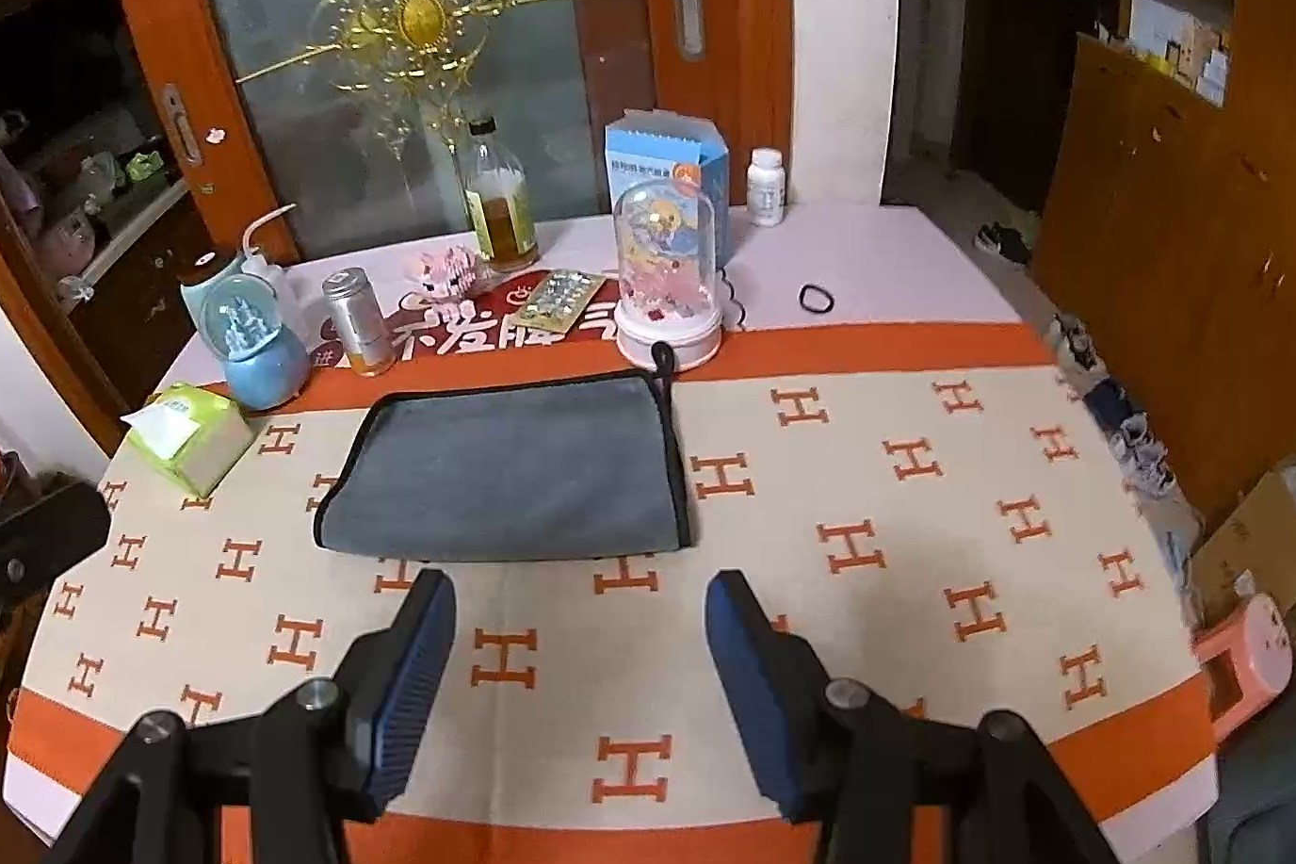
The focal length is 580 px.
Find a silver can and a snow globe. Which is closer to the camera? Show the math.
Silver can: at (354, 312), depth ≈ 55.2 cm
Snow globe: at (663, 219), depth ≈ 45.6 cm
Comparison: 45.6 < 55.2
Closer to the camera: snow globe
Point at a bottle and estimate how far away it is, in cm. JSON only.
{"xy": [491, 172], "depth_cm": 62.8}
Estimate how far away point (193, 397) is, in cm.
52.2
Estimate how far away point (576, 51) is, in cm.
66.5
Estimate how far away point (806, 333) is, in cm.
56.5
